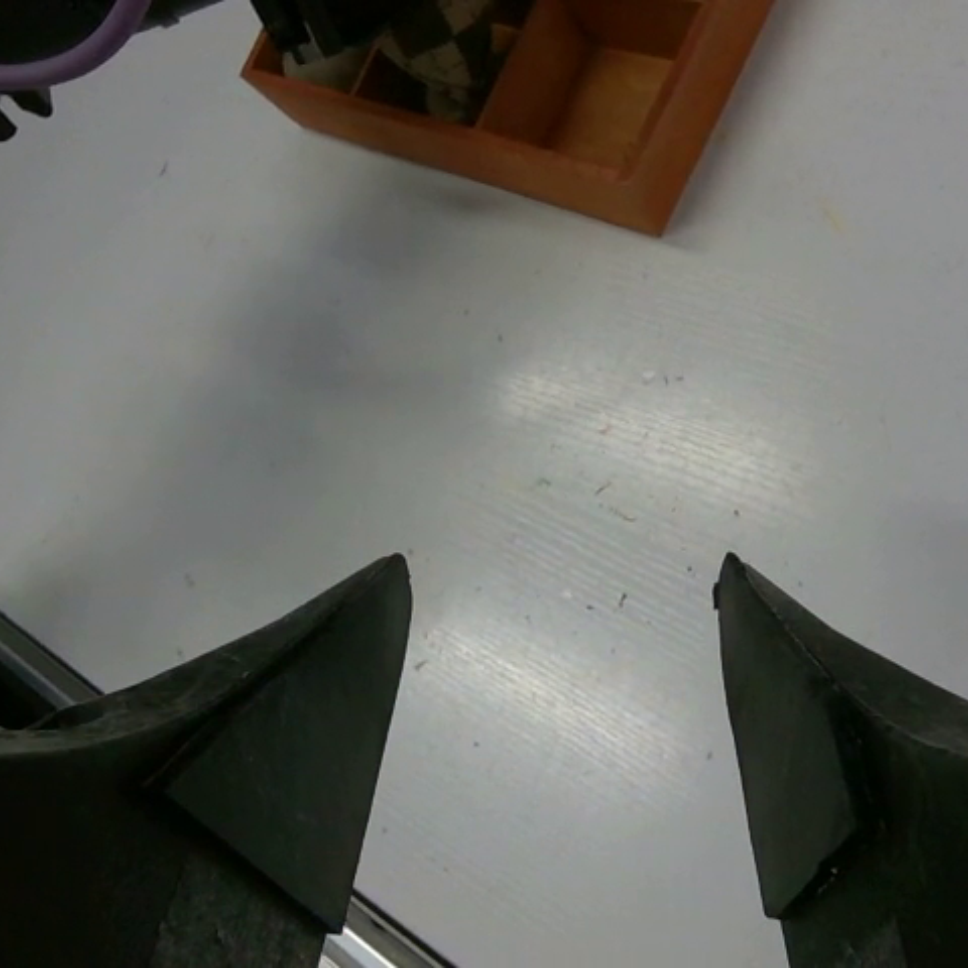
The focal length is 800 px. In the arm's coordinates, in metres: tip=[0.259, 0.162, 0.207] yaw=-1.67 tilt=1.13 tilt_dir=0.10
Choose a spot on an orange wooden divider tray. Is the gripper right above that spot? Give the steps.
Orange wooden divider tray: at (610, 89)
Where the gripper would land: (769, 619)
Error right in the picture ~ -0.067 m
Error up in the picture ~ 0.266 m
Picture right, in the arm's axes = (cos(yaw), sin(yaw)) = (cos(-1.67), sin(-1.67)) = (-0.099, -0.995)
Picture up, in the arm's axes = (-sin(yaw), cos(yaw)) = (0.995, -0.099)
Move = error right * picture right + error up * picture up = -0.067 * (-0.099, -0.995) + 0.266 * (0.995, -0.099) = (0.271, 0.040) m
Goal = tip + move = (0.259, 0.162) + (0.271, 0.040) = (0.530, 0.202) m
Length of the move = sqrt(0.271**2 + 0.040**2) = 0.274 m
Lined up (within 0.02 m)? 0.274 >= 0.02, so no
